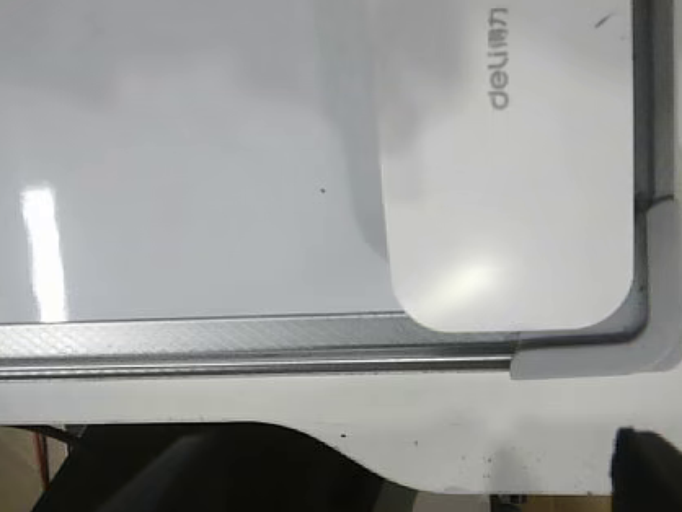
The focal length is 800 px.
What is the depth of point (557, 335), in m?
0.230
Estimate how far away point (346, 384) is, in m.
0.259
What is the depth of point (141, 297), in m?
0.251
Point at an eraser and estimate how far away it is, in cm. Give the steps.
Location: (506, 119)
Edges: (378, 145), (631, 141)
Apparent span = √((631 − 378)² + (145 − 141)²) = 253 px
Physical span ≈ 6.1 cm
Depth = focal length × physical span / apparent span = 800 × 6.1 / 253 = 19.3 cm
